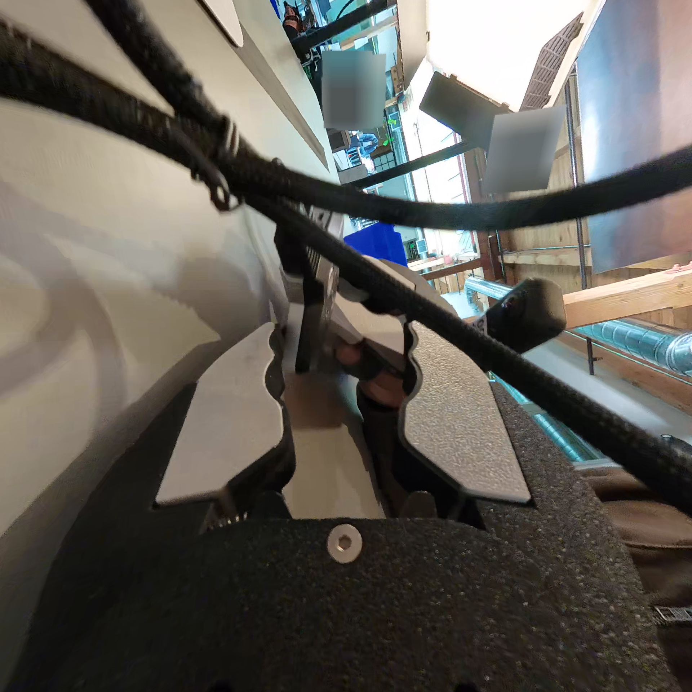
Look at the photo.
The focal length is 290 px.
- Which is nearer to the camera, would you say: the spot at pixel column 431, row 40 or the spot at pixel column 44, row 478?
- The spot at pixel column 44, row 478 is in front.
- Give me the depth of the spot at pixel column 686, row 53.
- Around 148.3 cm.
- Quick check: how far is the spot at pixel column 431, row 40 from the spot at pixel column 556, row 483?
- Roughly 77.9 cm in a straight line.
